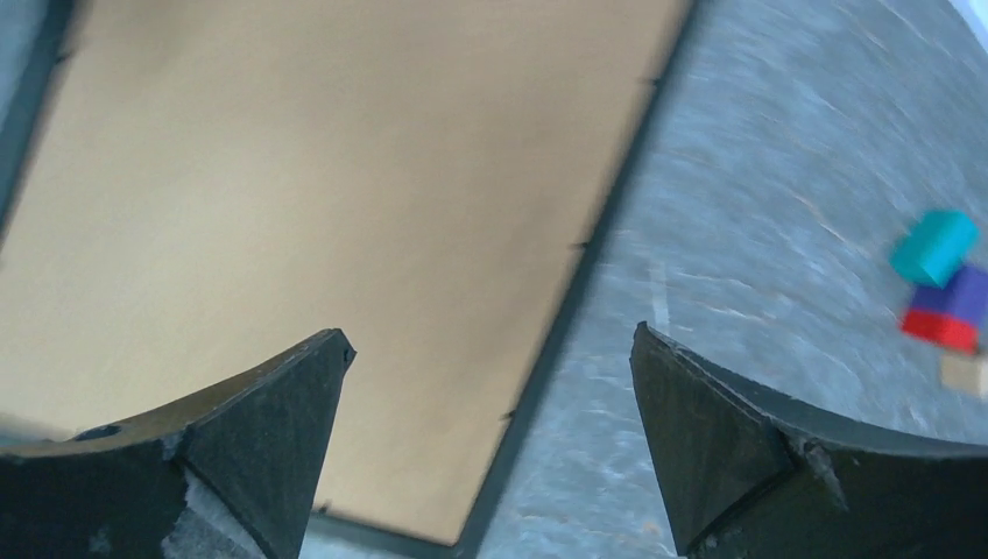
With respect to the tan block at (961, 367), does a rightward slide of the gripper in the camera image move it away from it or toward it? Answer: Toward it
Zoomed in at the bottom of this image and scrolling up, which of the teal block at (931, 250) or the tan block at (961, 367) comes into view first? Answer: The tan block
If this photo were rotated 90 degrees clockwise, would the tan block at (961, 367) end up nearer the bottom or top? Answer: Bottom
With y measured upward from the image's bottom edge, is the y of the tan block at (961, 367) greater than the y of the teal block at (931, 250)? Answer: No
